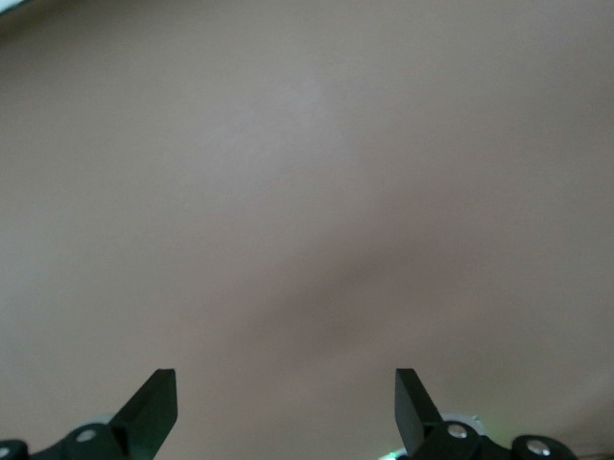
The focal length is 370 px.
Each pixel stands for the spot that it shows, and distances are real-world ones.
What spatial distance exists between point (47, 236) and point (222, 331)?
0.28 meters

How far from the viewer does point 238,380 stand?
1.912 ft

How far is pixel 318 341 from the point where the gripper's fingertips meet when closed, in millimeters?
424

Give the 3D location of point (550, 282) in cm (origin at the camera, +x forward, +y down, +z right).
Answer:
(55.9, 7.3, 36.4)

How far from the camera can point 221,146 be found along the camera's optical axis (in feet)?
1.67

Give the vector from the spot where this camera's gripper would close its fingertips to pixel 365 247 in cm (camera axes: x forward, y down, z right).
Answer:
(38.4, -4.2, 9.1)

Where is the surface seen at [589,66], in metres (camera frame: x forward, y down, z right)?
(0.491, -0.223, 0.371)

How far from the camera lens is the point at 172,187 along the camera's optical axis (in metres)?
0.52

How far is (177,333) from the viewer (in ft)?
1.85

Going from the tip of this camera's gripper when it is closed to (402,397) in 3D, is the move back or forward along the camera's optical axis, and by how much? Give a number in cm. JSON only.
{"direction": "back", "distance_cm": 2.9}

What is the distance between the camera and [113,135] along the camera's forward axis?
1.650ft

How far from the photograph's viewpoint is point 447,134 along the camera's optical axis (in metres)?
0.51

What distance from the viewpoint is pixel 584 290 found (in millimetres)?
563

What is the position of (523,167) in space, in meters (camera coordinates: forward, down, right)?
(0.519, -0.094, 0.300)

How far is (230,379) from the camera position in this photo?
0.58 metres

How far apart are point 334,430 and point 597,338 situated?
0.44 meters

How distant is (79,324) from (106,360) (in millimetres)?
69

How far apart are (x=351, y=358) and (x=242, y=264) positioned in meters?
0.23

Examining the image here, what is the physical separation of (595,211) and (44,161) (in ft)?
2.57

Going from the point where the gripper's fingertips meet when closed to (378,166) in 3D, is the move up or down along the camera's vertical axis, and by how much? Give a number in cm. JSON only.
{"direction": "up", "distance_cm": 15.7}

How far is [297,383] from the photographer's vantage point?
58.6 cm

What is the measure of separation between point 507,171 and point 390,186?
166 millimetres
